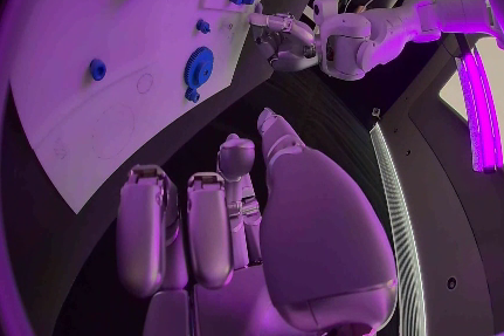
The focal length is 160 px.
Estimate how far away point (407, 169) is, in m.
1.632
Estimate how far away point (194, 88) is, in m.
0.235
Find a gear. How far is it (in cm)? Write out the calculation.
Location: (198, 69)
Edges: (184, 96), (208, 49)
Size in pixels = √((208 − 184)² + (96 − 49)²) = 53 px
Real size ≈ 7.7 cm
Distance = focal length × real size / size in pixels = 160 × 7.7 / 53 = 23.2 cm
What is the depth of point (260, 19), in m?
0.238
